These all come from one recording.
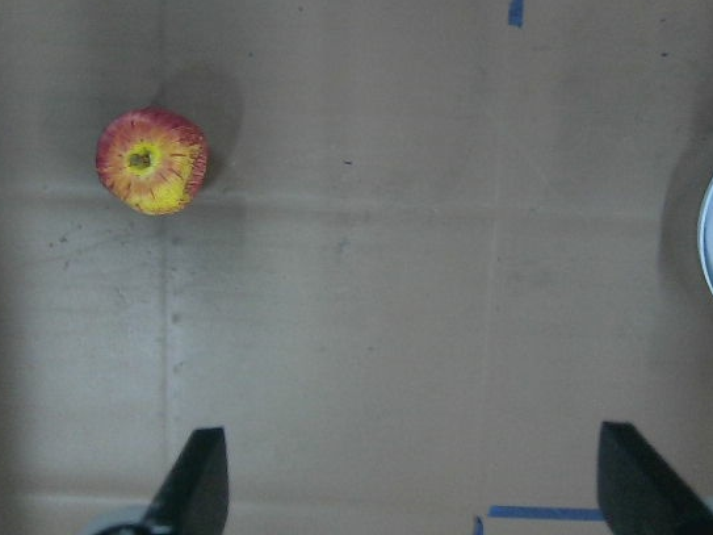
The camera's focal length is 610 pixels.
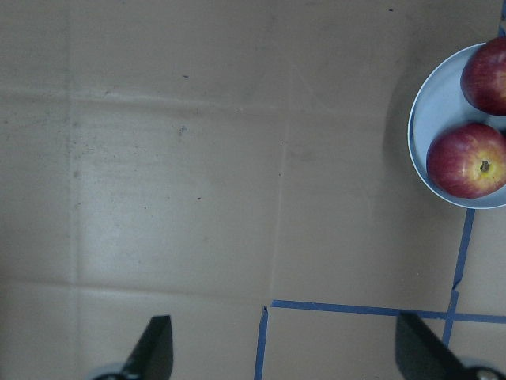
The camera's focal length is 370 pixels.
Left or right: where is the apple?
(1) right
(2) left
(1) right

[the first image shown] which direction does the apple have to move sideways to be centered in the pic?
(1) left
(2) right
(2) right

